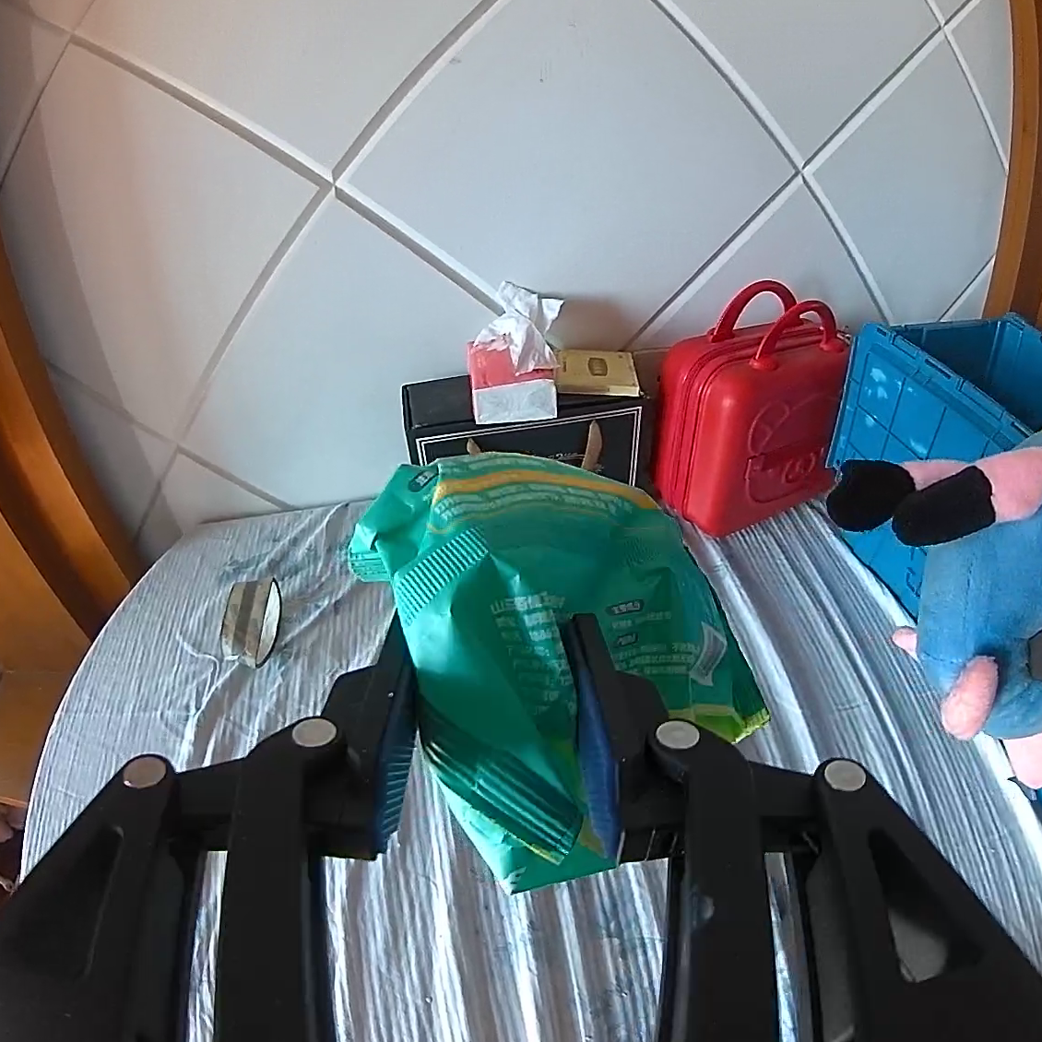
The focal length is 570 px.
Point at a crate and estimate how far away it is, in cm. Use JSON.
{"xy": [944, 430], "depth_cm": 41.4}
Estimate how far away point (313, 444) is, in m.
0.76
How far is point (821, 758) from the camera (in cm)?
43.7
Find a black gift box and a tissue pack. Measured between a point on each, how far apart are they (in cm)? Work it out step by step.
Black gift box: at (437, 420), depth ~ 62.0 cm
Tissue pack: at (509, 375), depth ~ 57.5 cm
Difference in the image plane ~ 8.8 cm
Depth difference = 62.0 - 57.5 = 4.5 cm
Straight-line distance = sqrt(difference in the image plane**2 + depth difference**2) = sqrt(8.8**2 + 4.5**2) = 9.9 cm
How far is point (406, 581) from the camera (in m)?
0.10
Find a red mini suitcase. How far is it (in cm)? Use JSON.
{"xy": [744, 435], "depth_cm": 57.3}
